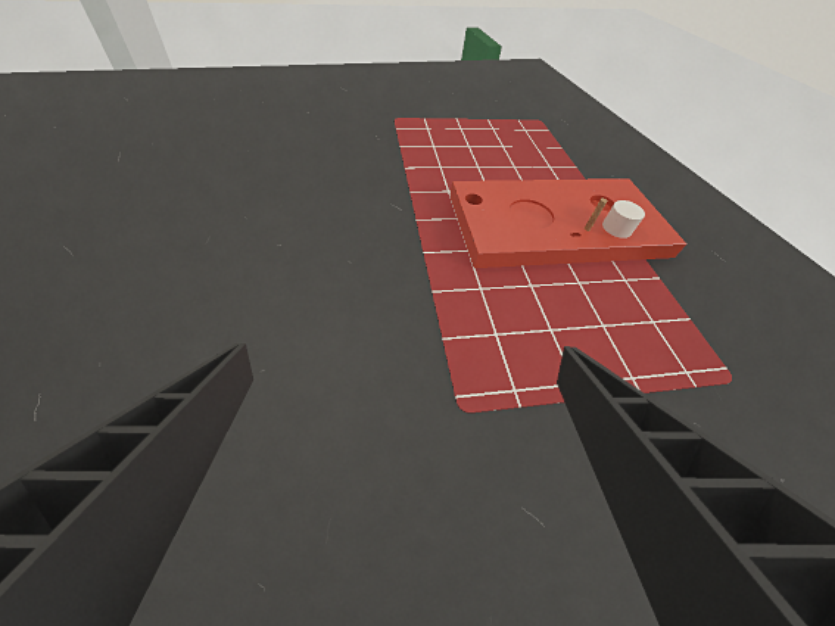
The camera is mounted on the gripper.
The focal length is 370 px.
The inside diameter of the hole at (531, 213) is 4.5 cm.
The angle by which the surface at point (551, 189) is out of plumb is 90°.
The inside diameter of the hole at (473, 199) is 1.8 cm.
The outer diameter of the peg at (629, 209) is 2.8 cm.
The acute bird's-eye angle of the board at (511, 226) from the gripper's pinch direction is 9°.
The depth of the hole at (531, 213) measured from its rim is 0.3 cm.
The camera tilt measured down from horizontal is 54°.
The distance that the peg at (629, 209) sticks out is 2.3 cm.
